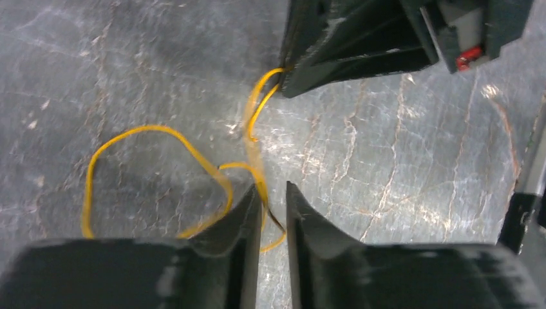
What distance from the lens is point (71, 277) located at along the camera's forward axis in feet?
0.101

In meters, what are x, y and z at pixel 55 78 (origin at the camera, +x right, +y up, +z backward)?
(-0.105, 0.036, -0.130)

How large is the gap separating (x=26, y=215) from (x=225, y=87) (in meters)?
0.114

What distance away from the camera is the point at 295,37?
0.117 metres

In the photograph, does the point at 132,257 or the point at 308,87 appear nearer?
the point at 132,257

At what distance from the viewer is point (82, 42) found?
13.3 centimetres

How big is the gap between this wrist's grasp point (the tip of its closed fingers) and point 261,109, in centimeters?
5.0

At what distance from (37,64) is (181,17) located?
71mm

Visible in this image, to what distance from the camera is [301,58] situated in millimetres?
121

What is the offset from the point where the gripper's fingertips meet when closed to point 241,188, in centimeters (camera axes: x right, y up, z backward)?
(-1.9, 0.0, -1.4)

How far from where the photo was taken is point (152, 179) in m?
0.146

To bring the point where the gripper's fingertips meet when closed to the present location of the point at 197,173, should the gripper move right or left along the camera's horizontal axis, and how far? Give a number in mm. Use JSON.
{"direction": "left", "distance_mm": 42}

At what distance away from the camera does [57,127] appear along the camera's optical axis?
0.131 meters

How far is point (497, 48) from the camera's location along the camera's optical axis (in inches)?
3.77

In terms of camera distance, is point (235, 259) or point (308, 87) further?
point (308, 87)

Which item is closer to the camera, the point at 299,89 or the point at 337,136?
the point at 299,89

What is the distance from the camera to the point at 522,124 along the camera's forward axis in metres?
0.254

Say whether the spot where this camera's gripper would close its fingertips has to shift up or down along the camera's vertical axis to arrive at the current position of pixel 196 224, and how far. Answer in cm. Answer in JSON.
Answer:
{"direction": "down", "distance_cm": 2.0}

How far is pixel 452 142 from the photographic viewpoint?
0.223 metres

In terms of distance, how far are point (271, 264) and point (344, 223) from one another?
0.057m

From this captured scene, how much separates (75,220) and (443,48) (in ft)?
0.575

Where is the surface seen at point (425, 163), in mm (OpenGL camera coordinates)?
(115, -7, -214)

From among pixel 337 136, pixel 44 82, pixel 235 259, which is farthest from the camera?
pixel 337 136

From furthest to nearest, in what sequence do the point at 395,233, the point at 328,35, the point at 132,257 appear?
the point at 395,233, the point at 328,35, the point at 132,257

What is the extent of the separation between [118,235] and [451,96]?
252 millimetres

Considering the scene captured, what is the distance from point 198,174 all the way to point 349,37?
0.339ft

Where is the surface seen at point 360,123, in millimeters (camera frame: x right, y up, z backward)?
(57, 21, -191)
